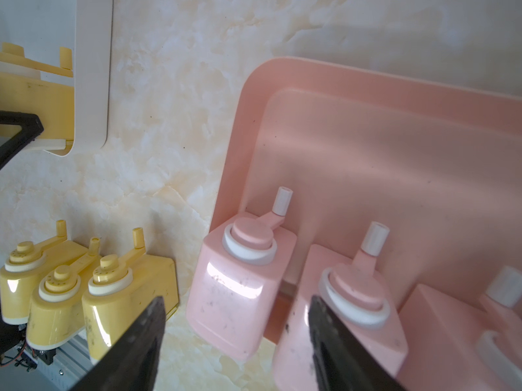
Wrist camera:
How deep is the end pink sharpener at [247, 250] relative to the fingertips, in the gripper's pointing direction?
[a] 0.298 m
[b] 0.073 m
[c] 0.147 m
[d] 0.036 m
[d]
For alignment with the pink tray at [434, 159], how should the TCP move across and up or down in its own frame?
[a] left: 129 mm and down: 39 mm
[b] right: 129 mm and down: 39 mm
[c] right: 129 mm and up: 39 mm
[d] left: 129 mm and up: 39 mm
[c]
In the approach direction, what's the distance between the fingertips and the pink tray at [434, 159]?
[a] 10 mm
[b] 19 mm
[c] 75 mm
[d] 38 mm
[c]
